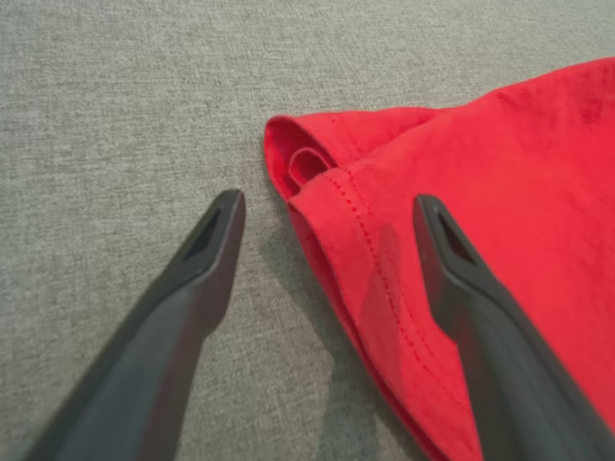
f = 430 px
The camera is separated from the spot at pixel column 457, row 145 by 14.3 cm.
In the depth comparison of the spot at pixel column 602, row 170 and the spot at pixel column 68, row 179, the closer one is the spot at pixel column 68, row 179.
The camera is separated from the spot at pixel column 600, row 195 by 16.7 cm.
